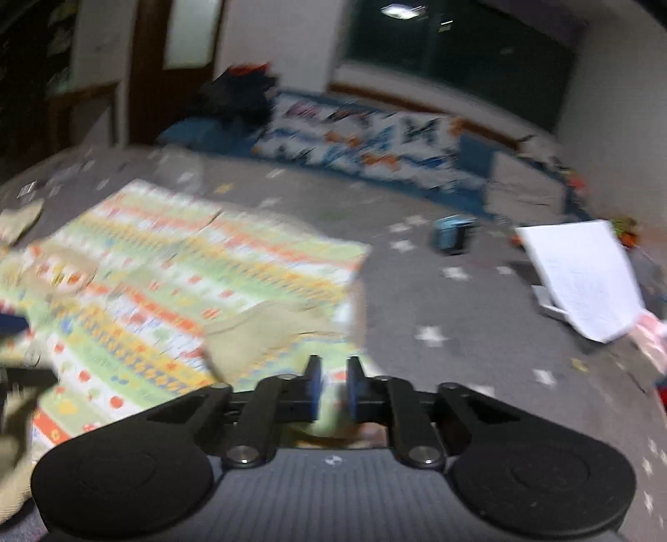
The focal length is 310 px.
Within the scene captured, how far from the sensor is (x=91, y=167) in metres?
0.417

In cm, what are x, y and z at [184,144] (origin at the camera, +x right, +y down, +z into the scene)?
(-67.4, -65.3, 118.0)

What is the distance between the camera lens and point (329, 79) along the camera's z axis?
1.809 m

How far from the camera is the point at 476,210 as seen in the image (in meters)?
1.619

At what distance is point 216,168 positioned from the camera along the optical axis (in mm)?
464

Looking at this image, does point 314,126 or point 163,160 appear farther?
point 314,126

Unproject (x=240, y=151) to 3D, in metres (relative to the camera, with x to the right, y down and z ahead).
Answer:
(-0.512, -0.752, 1.531)

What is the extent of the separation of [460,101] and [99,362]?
8.664 ft

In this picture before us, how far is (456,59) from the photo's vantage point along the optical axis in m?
1.959

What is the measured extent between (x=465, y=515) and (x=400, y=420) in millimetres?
33

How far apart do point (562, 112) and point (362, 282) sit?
3178 millimetres

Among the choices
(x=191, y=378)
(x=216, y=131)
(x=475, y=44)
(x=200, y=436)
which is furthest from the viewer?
(x=475, y=44)

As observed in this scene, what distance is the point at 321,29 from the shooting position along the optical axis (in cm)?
146.9

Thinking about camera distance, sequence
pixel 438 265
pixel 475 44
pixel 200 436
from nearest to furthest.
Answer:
pixel 200 436 → pixel 438 265 → pixel 475 44

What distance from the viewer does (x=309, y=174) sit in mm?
502

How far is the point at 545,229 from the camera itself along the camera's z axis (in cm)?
37.2

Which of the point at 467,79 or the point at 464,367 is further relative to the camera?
the point at 467,79

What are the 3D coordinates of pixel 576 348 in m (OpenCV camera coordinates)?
(0.286, 0.070, 0.279)

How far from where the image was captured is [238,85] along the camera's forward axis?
143.7 cm

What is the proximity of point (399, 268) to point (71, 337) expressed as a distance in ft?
1.027

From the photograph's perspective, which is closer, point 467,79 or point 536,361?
point 536,361

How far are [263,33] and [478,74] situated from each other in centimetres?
179.9

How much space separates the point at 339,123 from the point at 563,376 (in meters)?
1.748
